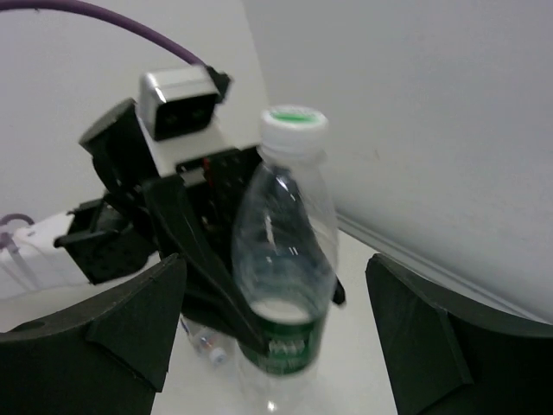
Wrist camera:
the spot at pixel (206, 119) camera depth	24 cm
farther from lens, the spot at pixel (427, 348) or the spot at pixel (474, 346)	the spot at pixel (427, 348)
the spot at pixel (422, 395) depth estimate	9 cm
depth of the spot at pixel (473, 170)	59 cm
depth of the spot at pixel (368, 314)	68 cm
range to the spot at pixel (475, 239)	66 cm
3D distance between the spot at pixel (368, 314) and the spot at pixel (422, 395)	63 cm
